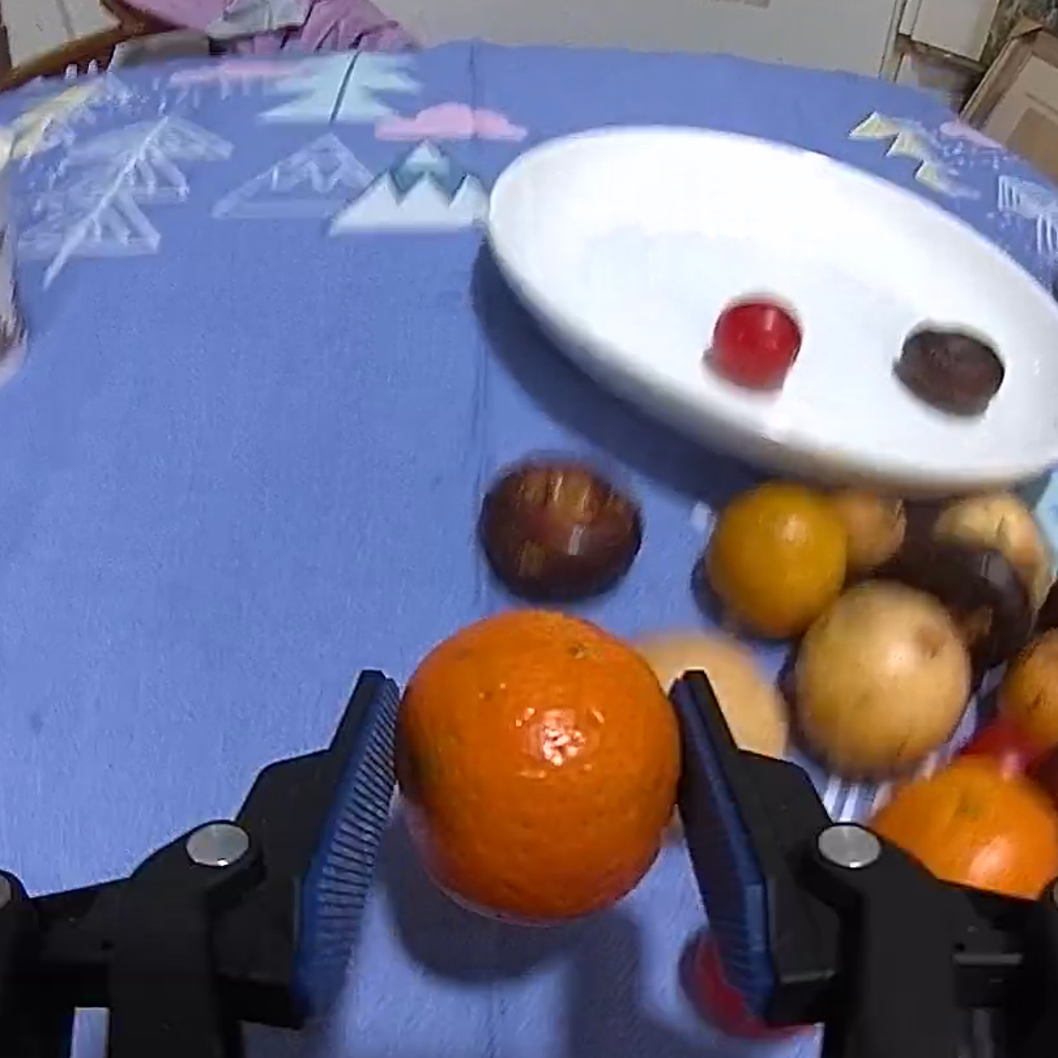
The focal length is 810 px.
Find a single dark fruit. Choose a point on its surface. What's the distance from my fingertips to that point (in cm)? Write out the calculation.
Where the fingertips would meet: at (528, 706), depth ≈ 13.1 cm
Single dark fruit: at (559, 528), depth ≈ 20.5 cm
Forward = object depth - fingertip depth = 20.5 - 13.1 = 7.4 cm
Right of the fingertips ≈ 0.8 cm
Down from the fingertips ≈ -2.7 cm
Straight-line distance = sqrt(forward^2 + right^2 + down^2) = sqrt(7.4^2 + 0.8^2 + (-2.7)^2) = 7.9 cm
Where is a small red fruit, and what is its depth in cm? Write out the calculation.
Pixel: (755, 342)
Edges: (715, 325), (796, 360)
Apparent size = sqrt((796 - 715)^2 + (360 - 325)^2) = 88 px
Real size ≈ 3.0 cm
Distance = focal length * real size / apparent size = 810 * 3.0 / 88 = 27.6 cm
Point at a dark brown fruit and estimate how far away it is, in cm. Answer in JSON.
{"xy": [951, 371], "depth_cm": 26.6}
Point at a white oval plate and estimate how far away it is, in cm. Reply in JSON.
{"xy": [635, 225], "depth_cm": 34.9}
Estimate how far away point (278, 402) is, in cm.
25.6
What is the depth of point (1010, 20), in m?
1.225
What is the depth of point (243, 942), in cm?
6.5
